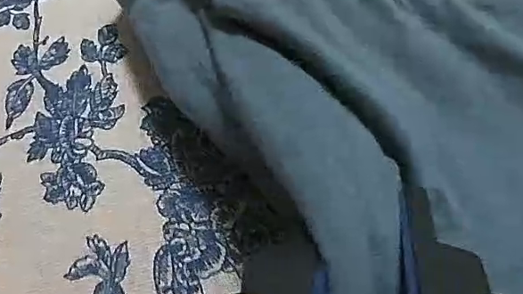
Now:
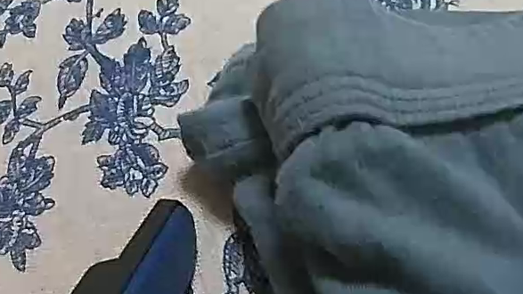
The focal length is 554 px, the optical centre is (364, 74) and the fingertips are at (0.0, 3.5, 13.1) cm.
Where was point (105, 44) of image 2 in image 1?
[50, 70]
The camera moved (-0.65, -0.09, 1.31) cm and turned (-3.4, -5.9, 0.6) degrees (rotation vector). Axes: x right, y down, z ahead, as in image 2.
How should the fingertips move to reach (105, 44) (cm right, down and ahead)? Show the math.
Same point in image 1: (50, 70)
Lens distortion: too large to triangulate
Depth ~ 15.6 cm
Right of the camera ~ -7.9 cm
Down from the camera ~ -0.9 cm
Offset = (right, down, depth) - fingertips = (-7.9, -0.9, 15.6) - (0.0, 3.5, 13.1) = (-7.9, -4.4, 2.5) cm
Between the fingers? no
